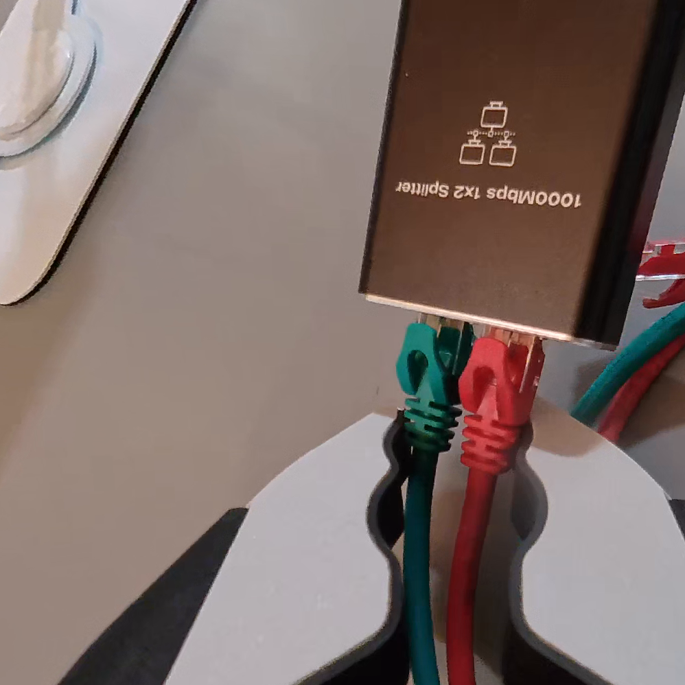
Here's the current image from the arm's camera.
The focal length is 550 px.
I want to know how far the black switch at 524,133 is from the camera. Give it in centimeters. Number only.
9.7
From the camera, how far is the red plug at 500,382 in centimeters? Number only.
9.9
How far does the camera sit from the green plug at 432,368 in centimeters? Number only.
11.2
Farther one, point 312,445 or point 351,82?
point 351,82
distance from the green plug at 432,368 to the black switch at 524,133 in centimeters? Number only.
4.5
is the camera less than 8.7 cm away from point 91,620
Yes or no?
No
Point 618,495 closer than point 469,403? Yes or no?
Yes
